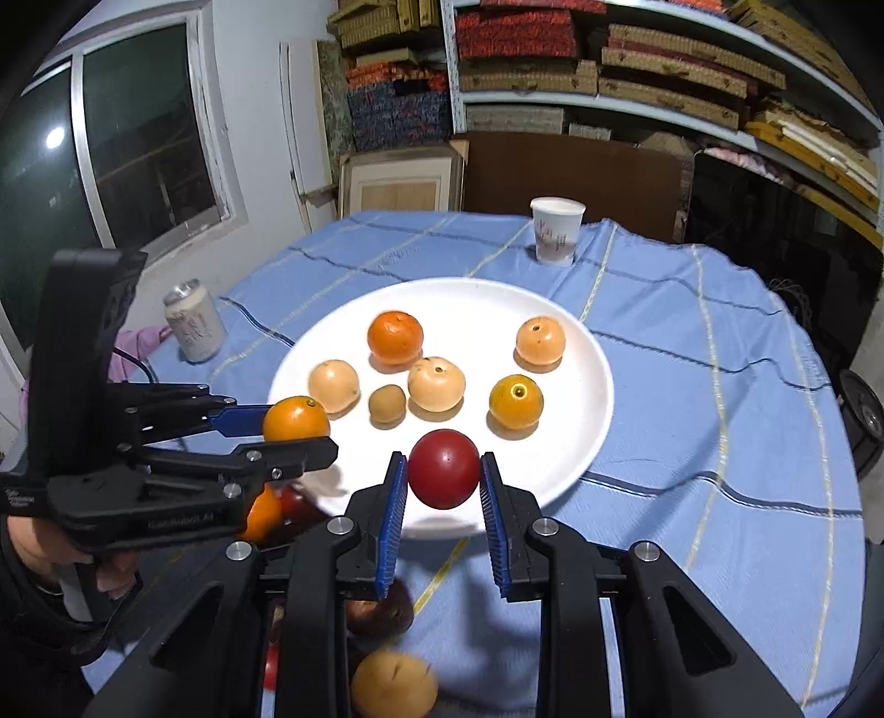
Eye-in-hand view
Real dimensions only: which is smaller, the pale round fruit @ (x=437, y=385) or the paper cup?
the pale round fruit
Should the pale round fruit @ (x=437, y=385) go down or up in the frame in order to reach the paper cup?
up
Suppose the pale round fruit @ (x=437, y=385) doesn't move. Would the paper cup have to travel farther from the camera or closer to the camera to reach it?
closer
